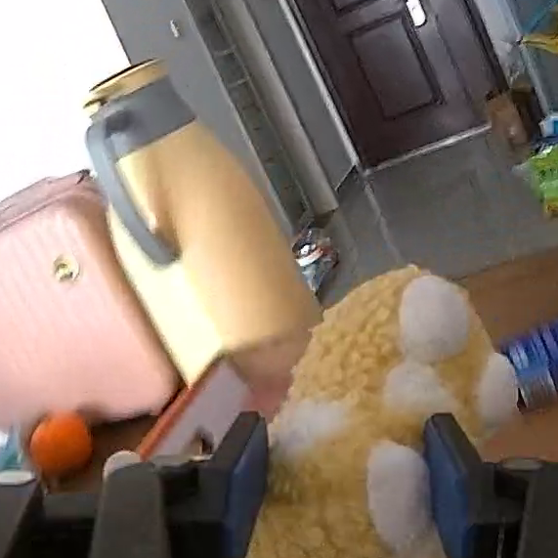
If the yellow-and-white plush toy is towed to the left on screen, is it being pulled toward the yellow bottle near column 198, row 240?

yes

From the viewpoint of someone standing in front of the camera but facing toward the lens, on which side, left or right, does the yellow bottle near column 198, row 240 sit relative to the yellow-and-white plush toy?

right

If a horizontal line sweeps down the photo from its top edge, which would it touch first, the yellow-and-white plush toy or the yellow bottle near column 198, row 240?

the yellow bottle

